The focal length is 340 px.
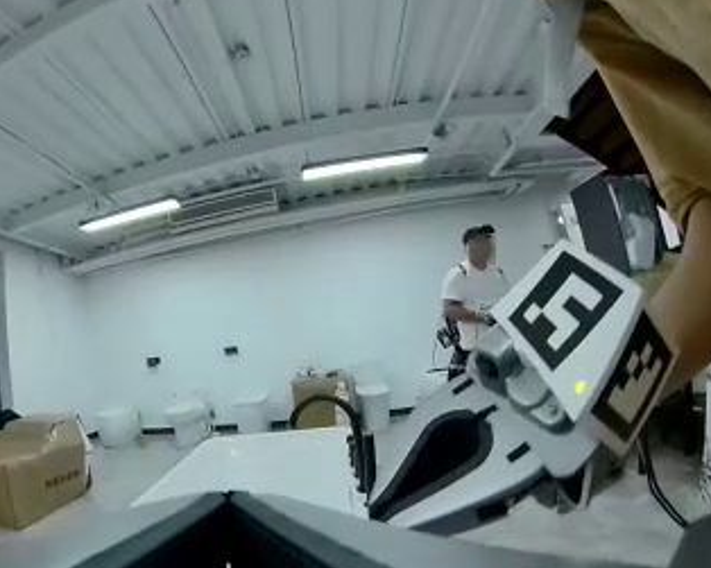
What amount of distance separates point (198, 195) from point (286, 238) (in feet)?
4.094

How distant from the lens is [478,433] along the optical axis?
21.1 cm

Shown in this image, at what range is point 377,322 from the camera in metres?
4.291

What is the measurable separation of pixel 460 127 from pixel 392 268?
5.741 ft

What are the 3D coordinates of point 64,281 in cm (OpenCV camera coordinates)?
(-380.8, -14.1, 345.8)

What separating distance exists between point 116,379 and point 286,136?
148.10 inches

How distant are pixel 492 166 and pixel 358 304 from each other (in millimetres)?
2281

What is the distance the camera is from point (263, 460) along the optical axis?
147.3 cm

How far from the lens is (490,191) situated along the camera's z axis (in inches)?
178.79

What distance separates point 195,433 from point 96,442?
4.933ft

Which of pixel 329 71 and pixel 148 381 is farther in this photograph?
pixel 148 381

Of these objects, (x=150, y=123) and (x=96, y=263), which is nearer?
(x=150, y=123)

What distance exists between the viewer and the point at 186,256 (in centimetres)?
411.9

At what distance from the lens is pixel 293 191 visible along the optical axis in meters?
4.122

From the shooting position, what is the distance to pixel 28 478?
48.67 inches

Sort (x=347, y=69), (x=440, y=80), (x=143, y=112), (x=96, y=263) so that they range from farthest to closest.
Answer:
(x=96, y=263) > (x=440, y=80) > (x=347, y=69) > (x=143, y=112)

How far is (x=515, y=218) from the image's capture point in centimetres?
472.6

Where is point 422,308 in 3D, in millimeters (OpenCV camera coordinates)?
(814, 294, 4380)

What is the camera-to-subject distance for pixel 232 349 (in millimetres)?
4010

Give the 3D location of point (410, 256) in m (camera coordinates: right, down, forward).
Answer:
(0.685, -0.335, 4.473)

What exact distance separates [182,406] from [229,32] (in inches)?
139.54

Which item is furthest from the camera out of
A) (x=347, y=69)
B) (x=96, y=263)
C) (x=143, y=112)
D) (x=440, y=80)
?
(x=96, y=263)

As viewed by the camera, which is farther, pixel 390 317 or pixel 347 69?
pixel 390 317
